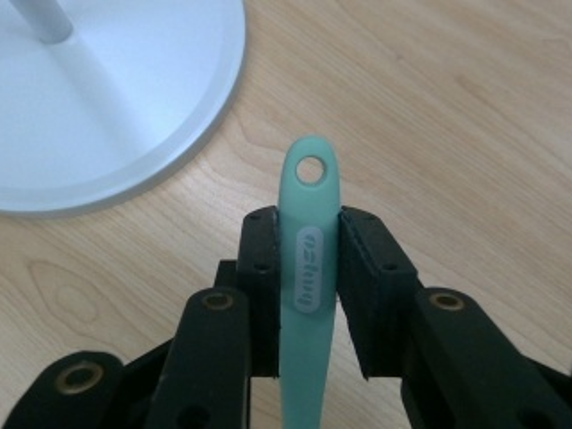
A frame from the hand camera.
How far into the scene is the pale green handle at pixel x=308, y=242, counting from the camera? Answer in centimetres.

I'd estimate 10.3 cm.

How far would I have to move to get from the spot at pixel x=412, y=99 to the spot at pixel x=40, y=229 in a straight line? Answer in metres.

Around 0.208 m, point to point.

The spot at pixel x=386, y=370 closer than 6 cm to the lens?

No

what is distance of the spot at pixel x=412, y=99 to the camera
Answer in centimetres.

The camera is 21.9 cm from the spot at pixel x=412, y=99.

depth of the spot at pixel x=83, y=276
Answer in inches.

Depth: 7.3 in.

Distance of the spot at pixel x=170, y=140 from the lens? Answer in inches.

Roughly 7.7 in from the viewpoint.

